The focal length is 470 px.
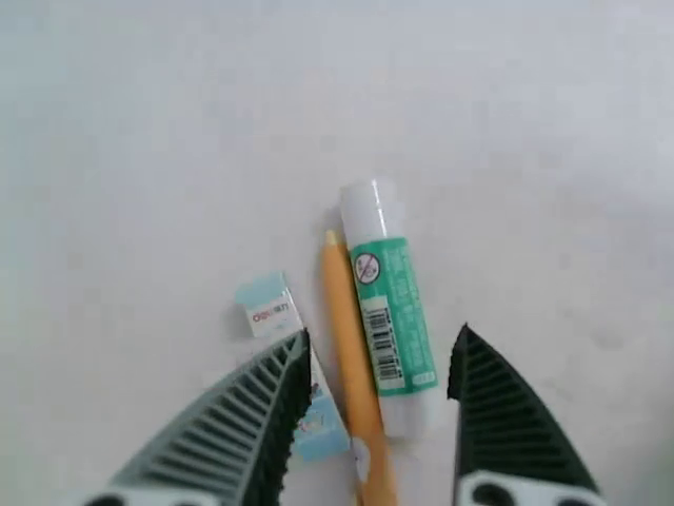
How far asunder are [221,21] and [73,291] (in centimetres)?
11.6

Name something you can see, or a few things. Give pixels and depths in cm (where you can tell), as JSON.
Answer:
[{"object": "green-and-white glue stick", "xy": [391, 316]}, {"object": "orange pencil", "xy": [353, 370], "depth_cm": 14.8}, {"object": "small blue eraser", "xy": [274, 314], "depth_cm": 15.4}]

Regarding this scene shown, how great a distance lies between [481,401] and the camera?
0.098 m

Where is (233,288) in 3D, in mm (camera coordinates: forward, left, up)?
(164, 36, -12)

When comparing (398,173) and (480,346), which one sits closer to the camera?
(480,346)

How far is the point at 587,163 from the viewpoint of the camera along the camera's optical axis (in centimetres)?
16.7

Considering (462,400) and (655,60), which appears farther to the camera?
(655,60)

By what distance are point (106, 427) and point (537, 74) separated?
0.196 meters

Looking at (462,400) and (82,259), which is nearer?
(462,400)

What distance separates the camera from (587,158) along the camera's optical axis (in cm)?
16.7

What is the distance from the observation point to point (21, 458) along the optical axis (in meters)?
0.163

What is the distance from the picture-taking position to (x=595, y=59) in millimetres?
175

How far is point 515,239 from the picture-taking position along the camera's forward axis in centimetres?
16.2

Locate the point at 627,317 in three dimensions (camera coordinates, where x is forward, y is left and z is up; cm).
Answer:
(15.6, -9.4, -2.1)

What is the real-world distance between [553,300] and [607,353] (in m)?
0.023

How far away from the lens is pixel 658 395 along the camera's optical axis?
0.500ft

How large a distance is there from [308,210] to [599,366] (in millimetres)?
108

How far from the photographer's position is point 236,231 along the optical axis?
0.549ft
